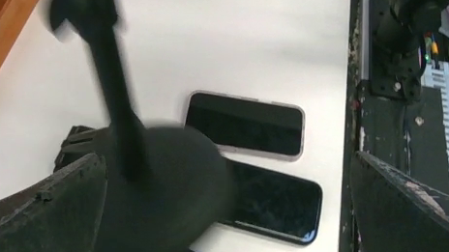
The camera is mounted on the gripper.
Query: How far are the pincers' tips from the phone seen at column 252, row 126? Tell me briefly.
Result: It measures 37.3 cm.
